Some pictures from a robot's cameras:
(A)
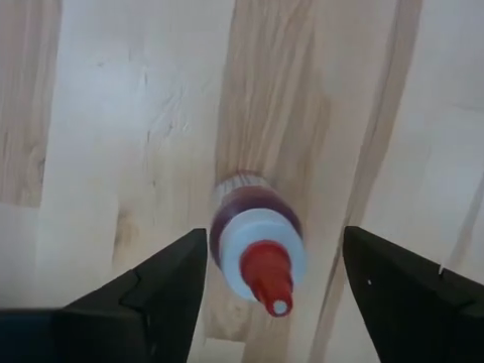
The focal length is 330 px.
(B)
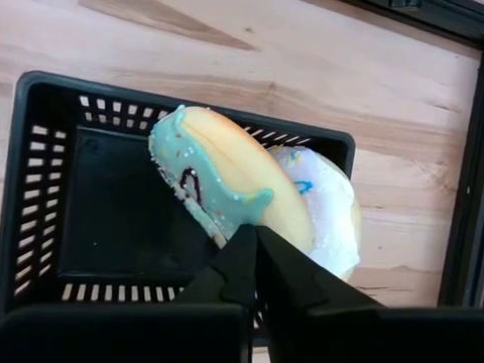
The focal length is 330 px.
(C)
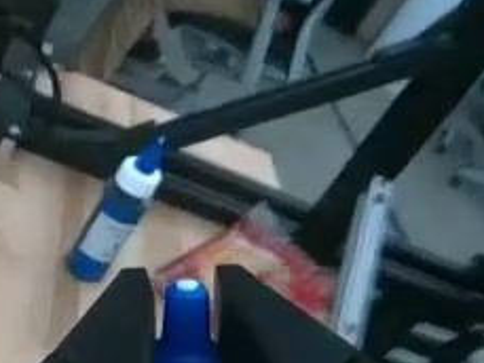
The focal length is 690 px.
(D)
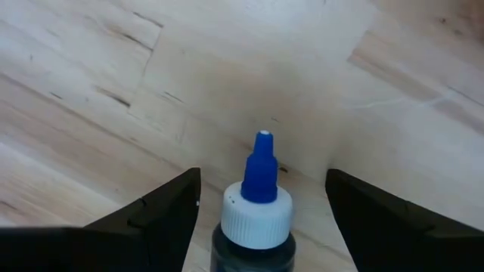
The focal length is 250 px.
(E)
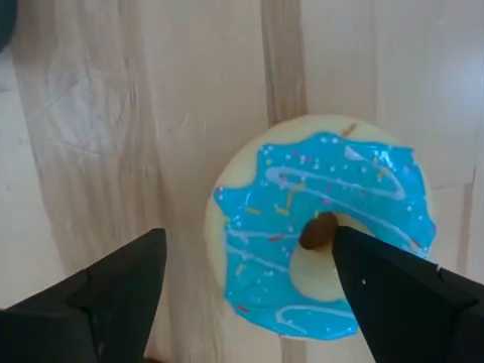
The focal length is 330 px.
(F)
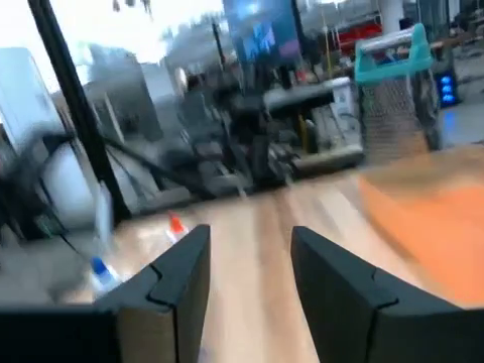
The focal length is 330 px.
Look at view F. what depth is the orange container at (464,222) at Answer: Roughly 45.3 cm
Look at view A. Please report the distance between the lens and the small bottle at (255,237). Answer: Roughly 10.2 cm
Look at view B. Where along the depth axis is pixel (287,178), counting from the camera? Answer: Roughly 12.8 cm
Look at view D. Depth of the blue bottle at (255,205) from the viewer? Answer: Roughly 8.6 cm
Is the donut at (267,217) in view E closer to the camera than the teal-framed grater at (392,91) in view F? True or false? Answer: True
